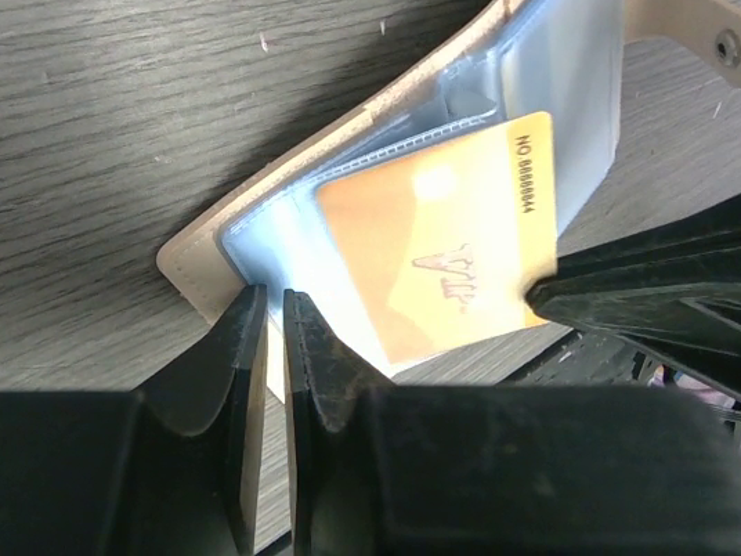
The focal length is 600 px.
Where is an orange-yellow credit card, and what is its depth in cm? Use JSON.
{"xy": [438, 216], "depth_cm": 14.7}
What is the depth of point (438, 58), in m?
0.14
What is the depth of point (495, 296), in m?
0.17
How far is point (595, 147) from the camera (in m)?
0.19
